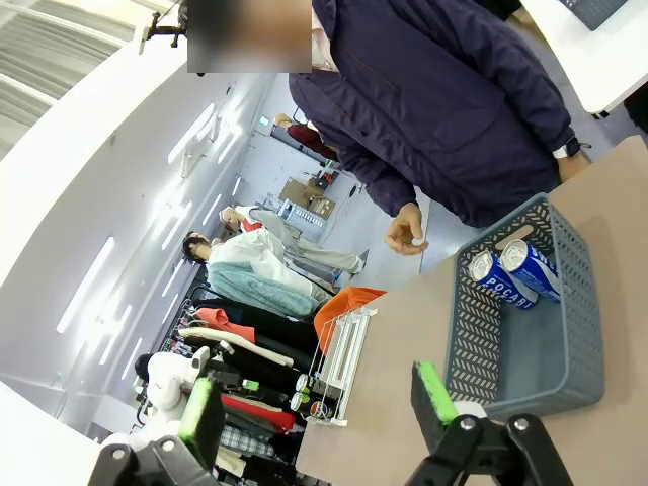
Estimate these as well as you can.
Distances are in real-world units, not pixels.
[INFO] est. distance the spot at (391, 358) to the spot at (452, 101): 61.7 cm
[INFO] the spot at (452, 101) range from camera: 57.4 cm
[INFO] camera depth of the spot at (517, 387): 49.2 cm
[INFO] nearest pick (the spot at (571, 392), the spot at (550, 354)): the spot at (571, 392)
